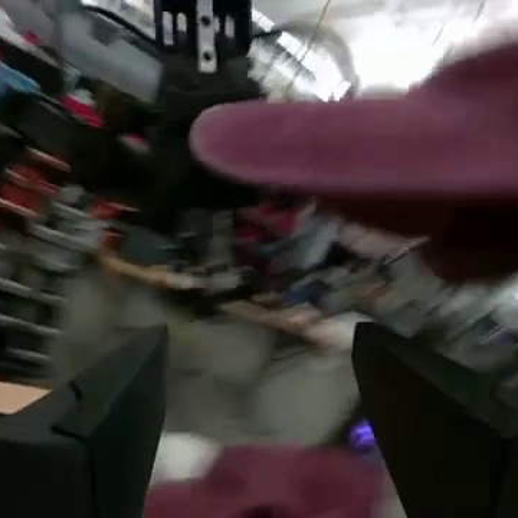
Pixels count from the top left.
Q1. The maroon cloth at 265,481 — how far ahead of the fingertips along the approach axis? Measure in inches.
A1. Around 7.4 inches

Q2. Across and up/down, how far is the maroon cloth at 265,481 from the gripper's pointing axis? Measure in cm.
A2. Right 2.9 centimetres; down 23.7 centimetres

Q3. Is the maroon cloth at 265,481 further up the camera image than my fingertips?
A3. No

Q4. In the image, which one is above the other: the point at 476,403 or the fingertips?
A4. The fingertips

